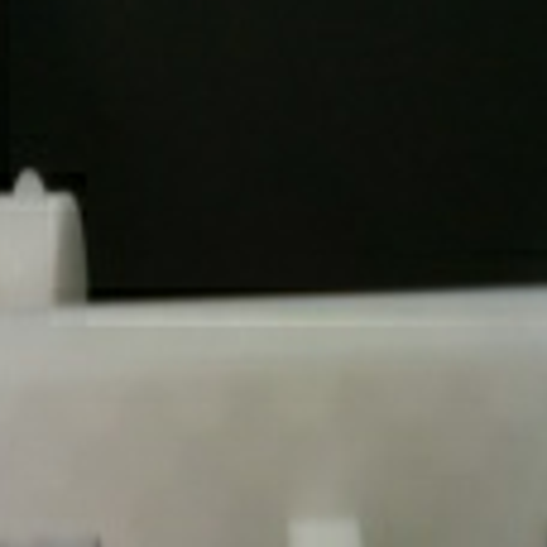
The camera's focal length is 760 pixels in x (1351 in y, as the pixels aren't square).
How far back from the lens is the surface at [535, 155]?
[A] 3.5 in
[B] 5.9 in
[B]
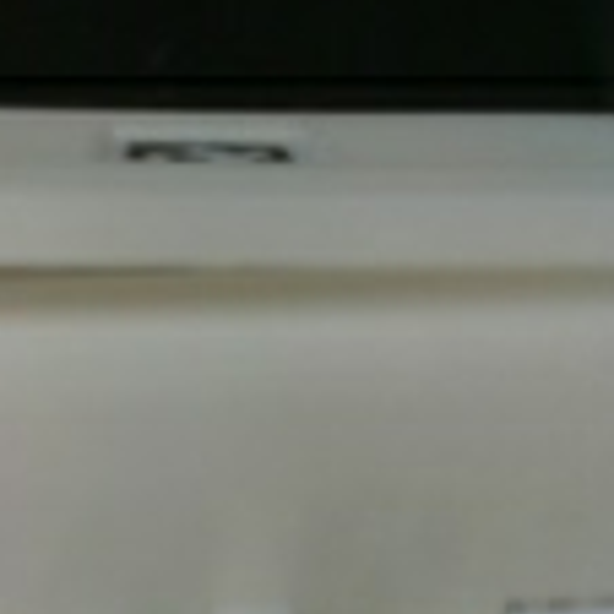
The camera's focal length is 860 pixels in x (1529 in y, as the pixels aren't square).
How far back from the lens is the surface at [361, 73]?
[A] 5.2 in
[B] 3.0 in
[A]
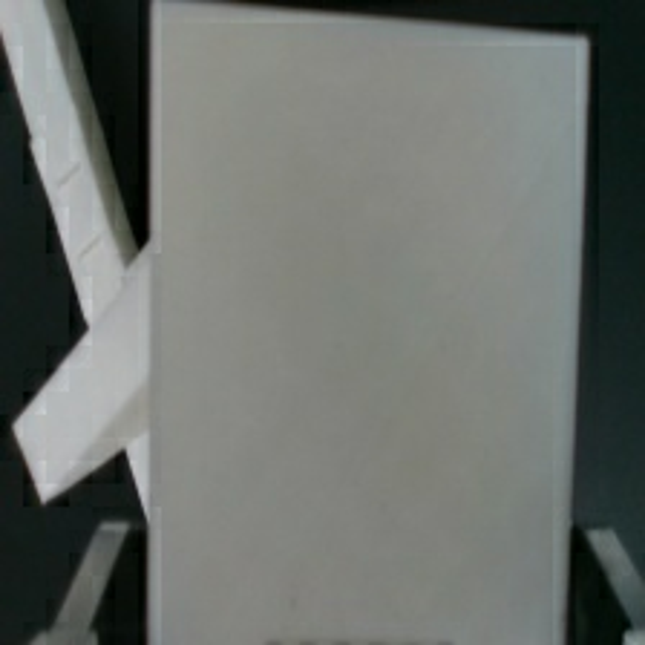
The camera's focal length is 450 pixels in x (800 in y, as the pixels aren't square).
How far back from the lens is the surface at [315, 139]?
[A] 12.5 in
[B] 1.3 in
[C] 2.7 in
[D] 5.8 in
[C]
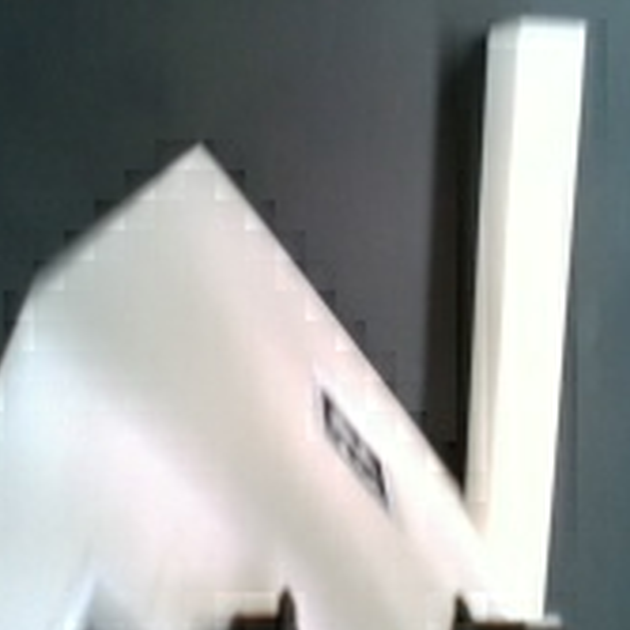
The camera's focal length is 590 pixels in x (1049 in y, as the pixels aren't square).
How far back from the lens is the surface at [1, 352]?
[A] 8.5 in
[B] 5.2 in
[A]
